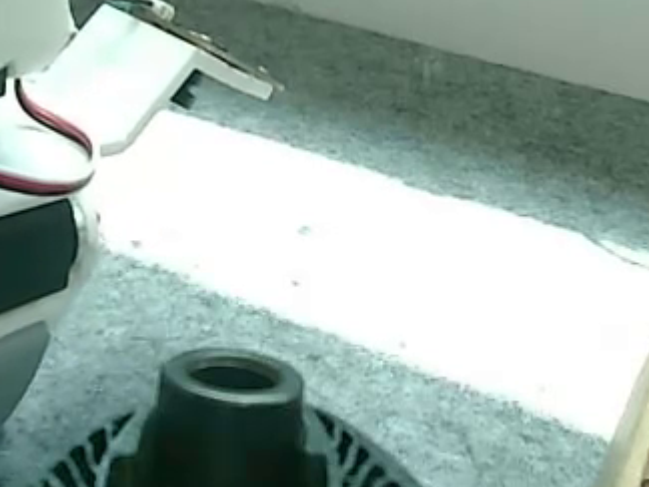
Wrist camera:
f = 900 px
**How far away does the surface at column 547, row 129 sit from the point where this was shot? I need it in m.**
roughly 0.423 m

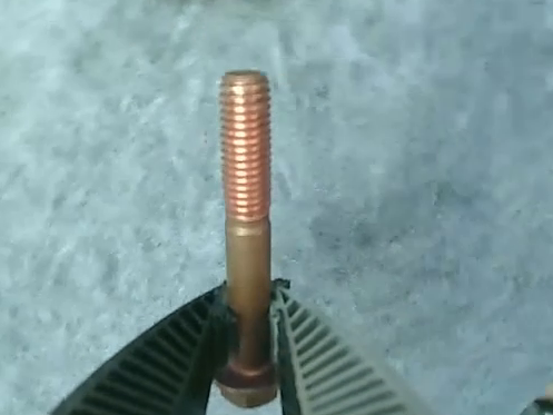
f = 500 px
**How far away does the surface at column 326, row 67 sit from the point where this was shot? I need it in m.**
roughly 0.148 m

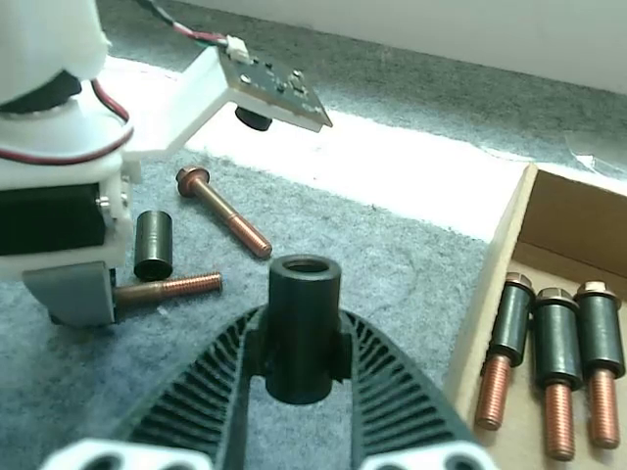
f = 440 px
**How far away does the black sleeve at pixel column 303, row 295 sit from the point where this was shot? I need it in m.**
roughly 0.112 m

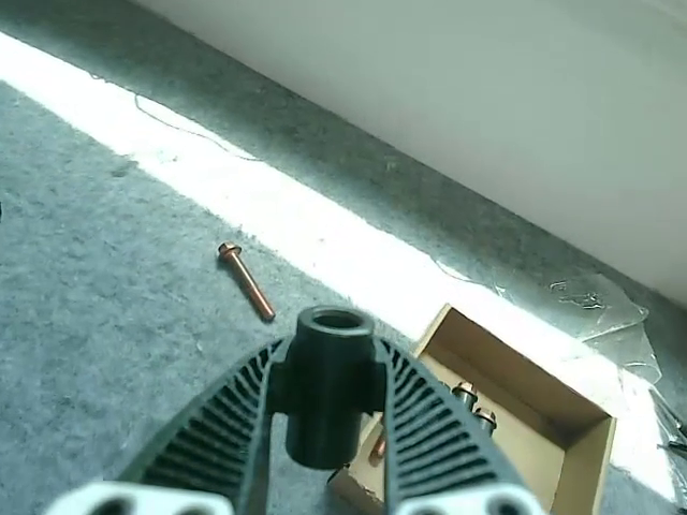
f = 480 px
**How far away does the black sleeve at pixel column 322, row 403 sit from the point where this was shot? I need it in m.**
roughly 0.117 m

